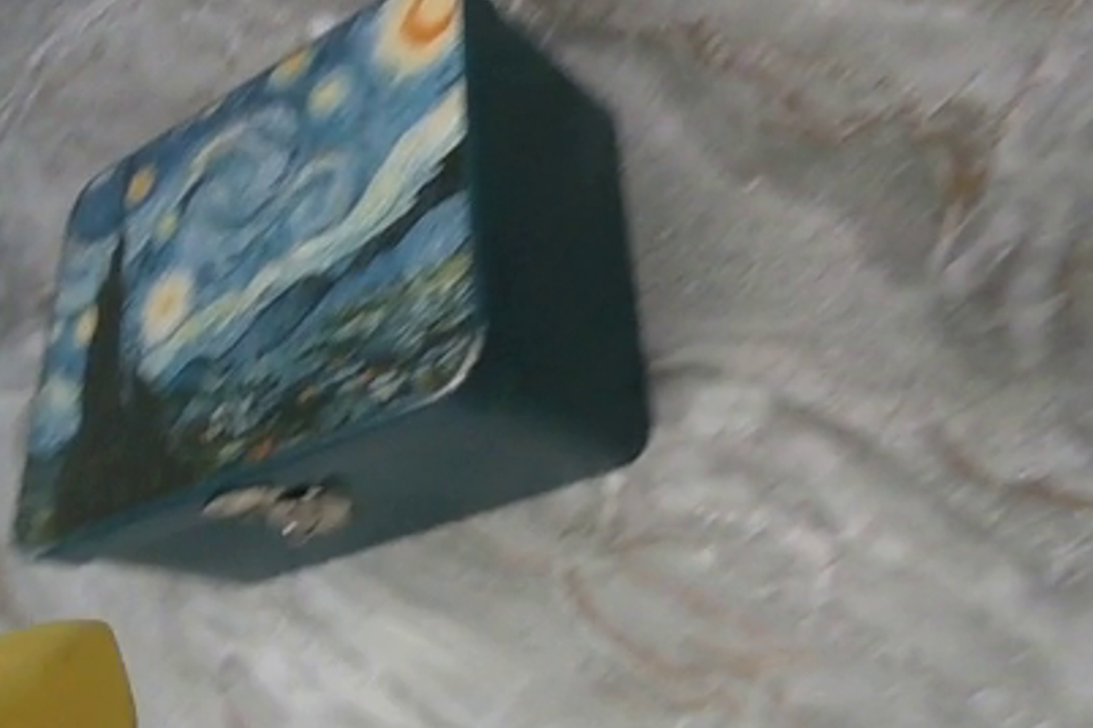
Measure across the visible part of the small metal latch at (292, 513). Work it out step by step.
Physical size ≈ 3.5 cm
Edge pixels: (208, 518), (349, 511)
Size in pixels = √((349 - 208)² + (518 - 511)²) = 141 px
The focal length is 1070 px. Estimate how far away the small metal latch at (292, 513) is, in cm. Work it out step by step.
Depth = focal length · physical size / size in pixels = 1070 · 3.5 / 141 = 26.6 cm
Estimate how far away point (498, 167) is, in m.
0.262
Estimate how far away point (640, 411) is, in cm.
28.3
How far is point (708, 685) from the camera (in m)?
0.248
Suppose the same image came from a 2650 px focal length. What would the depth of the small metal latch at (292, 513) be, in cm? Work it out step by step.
Depth = focal length · physical size / size in pixels = 2650 · 3.5 / 141 = 65.8 cm
